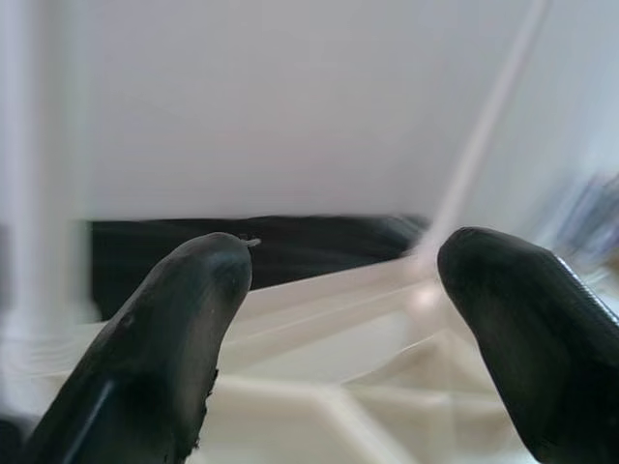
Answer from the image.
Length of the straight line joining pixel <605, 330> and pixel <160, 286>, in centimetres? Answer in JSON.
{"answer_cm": 7.2}
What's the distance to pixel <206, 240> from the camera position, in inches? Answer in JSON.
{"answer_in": 3.6}
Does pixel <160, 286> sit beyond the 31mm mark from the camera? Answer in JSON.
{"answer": true}
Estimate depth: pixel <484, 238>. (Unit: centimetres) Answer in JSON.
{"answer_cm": 8.8}
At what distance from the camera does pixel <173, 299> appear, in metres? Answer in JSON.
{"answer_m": 0.066}
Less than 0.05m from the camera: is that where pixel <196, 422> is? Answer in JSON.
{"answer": false}
